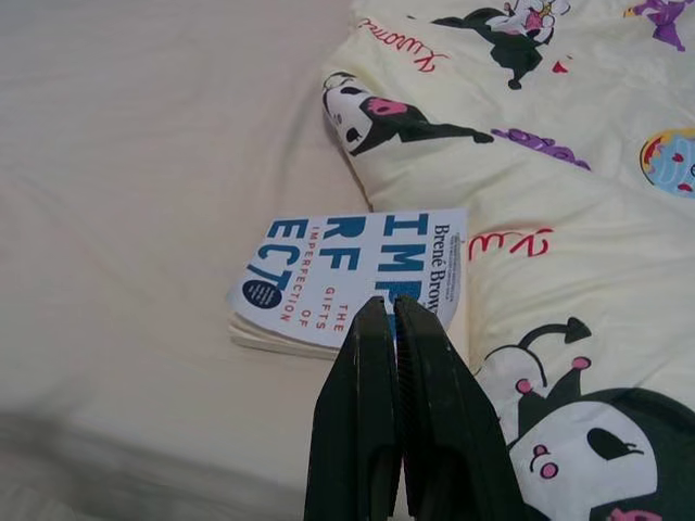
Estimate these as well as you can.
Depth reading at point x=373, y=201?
Roughly 0.455m

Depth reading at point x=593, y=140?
Roughly 0.500m

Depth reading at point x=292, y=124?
Roughly 0.555m

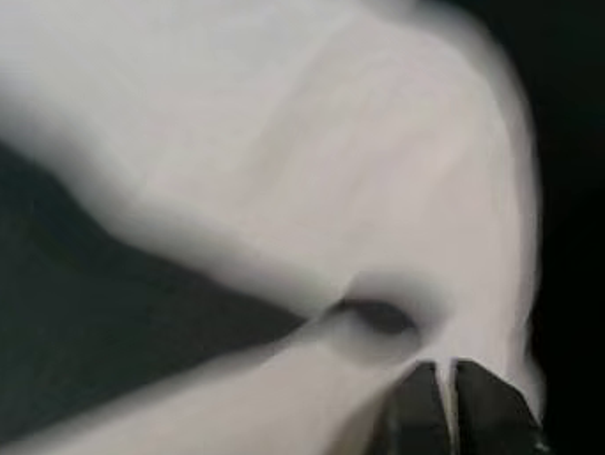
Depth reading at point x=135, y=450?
Roughly 0.096m

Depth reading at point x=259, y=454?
Roughly 0.100m

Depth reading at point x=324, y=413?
Roughly 0.108m

